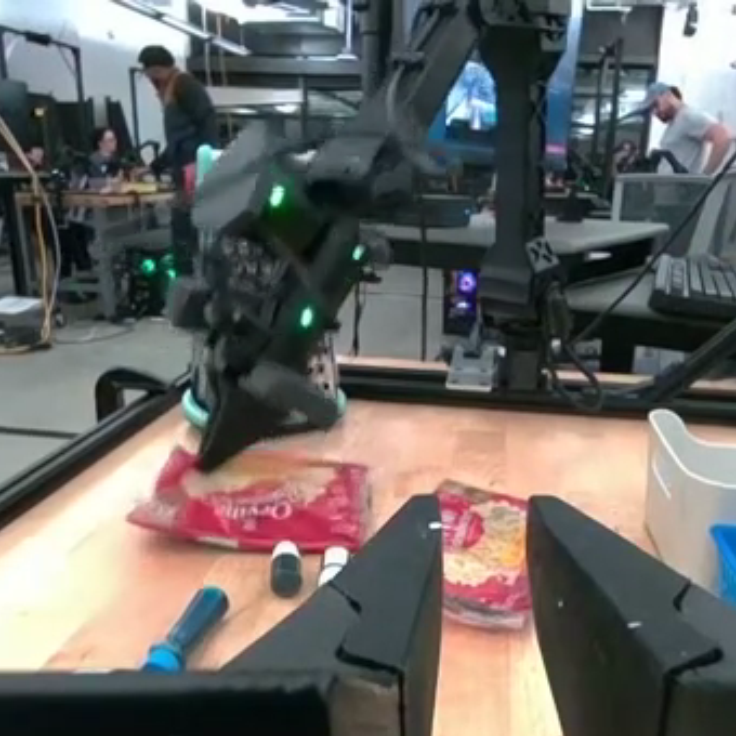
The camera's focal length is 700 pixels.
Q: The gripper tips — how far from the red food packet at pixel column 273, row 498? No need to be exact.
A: I'd put it at 415 millimeters.
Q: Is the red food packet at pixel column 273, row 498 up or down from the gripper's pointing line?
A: The gripper should go down.
